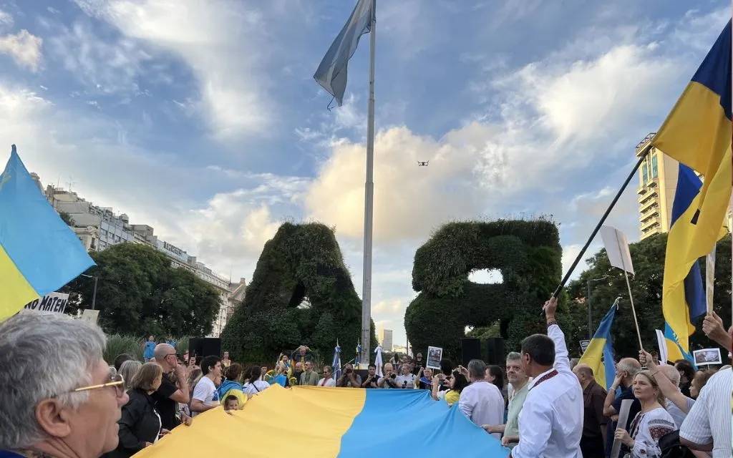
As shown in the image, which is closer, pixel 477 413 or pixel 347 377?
pixel 477 413

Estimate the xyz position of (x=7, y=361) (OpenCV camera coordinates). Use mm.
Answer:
(-1181, 434, 1783)

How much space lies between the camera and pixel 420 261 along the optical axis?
26.8 meters

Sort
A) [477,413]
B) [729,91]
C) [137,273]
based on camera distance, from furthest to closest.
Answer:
1. [137,273]
2. [477,413]
3. [729,91]

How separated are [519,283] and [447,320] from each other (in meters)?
3.81

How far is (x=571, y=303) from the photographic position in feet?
143

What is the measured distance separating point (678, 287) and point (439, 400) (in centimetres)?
432

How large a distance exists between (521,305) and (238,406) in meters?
20.8

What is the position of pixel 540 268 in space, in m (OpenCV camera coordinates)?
(8.40, 1.92, 26.14)

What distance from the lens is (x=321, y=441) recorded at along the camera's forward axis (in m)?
6.50

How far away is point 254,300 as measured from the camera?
28906 millimetres

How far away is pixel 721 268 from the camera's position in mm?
34188

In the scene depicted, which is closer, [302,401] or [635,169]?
[635,169]

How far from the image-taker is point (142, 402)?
4.98 m

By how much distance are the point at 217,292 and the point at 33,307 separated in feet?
185

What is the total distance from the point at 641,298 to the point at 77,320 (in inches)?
1551

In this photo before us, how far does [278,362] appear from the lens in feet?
54.8

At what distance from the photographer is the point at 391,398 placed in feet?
30.1

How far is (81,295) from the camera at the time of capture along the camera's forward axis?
50062 millimetres

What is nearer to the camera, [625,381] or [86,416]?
[86,416]

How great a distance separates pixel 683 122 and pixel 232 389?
20.2 ft

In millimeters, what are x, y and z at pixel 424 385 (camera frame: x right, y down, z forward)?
(1547, 4147, 14375)

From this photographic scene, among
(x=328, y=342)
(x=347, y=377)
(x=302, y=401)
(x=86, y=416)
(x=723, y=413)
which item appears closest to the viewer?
(x=86, y=416)
